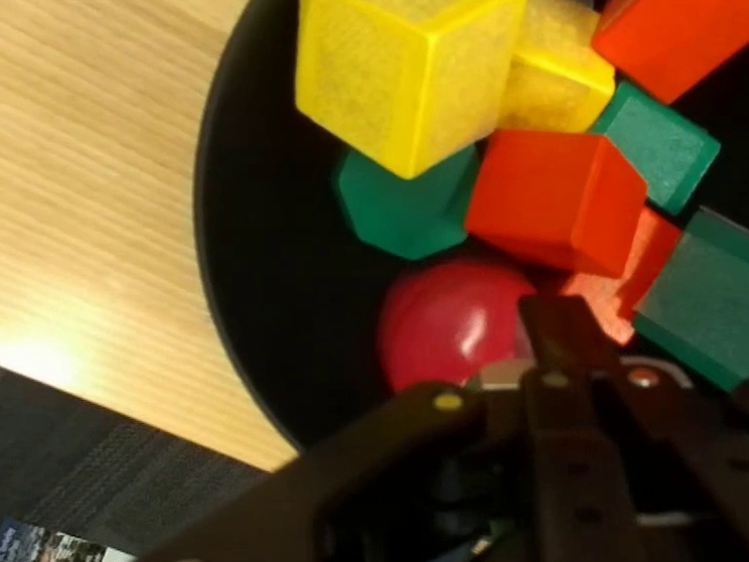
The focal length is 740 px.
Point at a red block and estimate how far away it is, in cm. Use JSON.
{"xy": [560, 189], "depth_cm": 17.3}
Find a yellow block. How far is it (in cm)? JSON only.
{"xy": [408, 16], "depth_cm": 14.5}
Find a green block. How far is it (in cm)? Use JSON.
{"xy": [744, 308], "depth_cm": 18.2}
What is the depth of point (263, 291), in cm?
18.5
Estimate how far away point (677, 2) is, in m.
0.172
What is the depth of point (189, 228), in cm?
23.8
